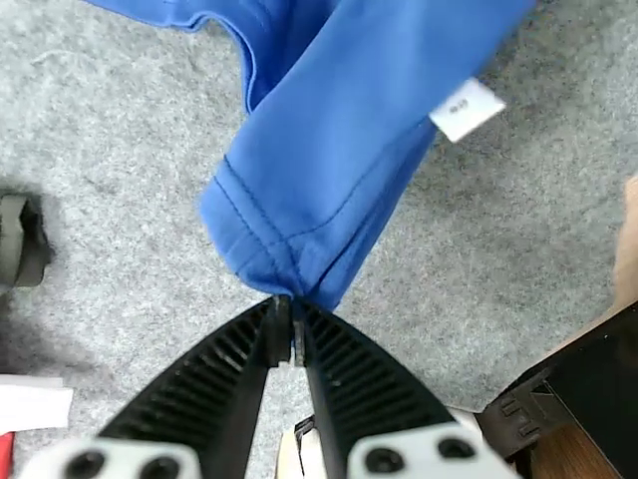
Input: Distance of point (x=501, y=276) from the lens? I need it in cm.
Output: 23.1 centimetres
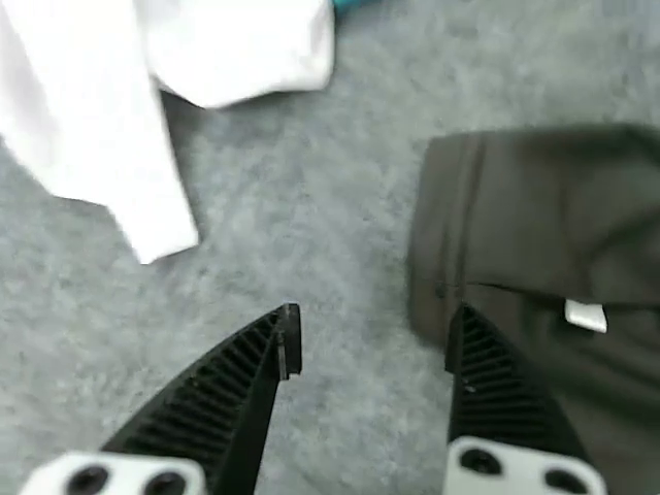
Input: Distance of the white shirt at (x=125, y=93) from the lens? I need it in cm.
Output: 15.4 centimetres
